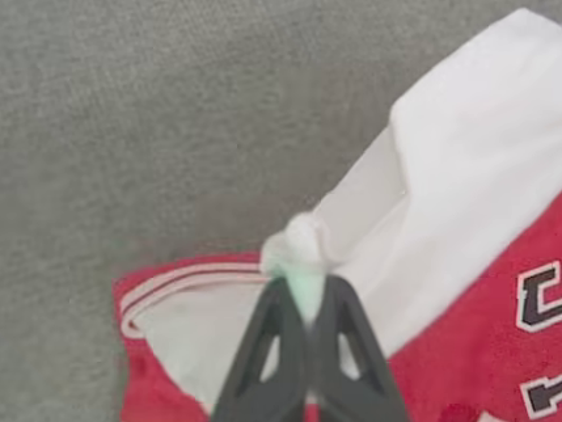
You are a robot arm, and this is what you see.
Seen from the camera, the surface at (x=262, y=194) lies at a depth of 230 mm.
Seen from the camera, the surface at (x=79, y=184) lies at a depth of 221 mm.
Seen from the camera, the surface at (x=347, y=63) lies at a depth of 243 mm.
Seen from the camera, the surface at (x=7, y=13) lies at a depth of 227 mm.
